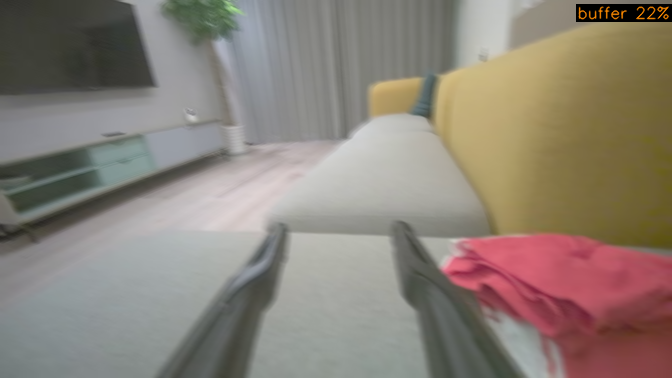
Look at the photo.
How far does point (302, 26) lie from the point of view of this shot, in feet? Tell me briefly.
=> 11.0ft or so.
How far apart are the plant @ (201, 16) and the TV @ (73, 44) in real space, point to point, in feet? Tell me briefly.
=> Somewhere around 4.6ft.
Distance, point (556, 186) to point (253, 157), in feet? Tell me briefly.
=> That's roughly 10.3ft.
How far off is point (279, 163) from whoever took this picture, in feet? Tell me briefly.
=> About 8.8ft from the camera.
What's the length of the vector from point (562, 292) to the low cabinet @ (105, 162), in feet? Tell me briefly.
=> Straight line: 8.4ft.
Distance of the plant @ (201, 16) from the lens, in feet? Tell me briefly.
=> Close to 9.1ft.
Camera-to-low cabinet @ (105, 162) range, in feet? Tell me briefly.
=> It's about 6.1ft away.
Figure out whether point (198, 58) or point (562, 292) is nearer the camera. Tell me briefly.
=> Closer: point (562, 292)
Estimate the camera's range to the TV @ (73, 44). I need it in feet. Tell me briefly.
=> Its depth is about 6.0ft.
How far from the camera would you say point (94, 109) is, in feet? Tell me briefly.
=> Roughly 6.7ft from the viewpoint.
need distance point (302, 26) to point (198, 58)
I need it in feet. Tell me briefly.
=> Roughly 4.6ft in a straight line.
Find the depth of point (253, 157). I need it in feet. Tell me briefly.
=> It's 10.4ft away.
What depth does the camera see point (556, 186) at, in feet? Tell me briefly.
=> Approximately 1.4ft.
